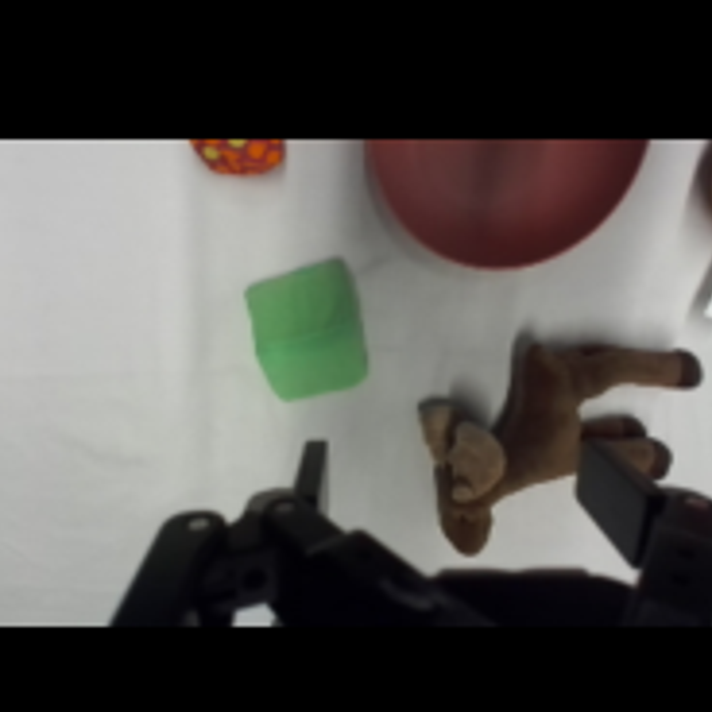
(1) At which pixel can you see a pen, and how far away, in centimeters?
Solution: This photo doesn't show any pen.
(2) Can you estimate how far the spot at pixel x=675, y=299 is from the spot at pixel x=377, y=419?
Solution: ~26.3 cm.
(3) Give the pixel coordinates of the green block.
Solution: x=307, y=330
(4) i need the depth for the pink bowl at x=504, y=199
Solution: ~35.6 cm.
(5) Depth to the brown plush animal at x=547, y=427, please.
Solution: ~35.1 cm.
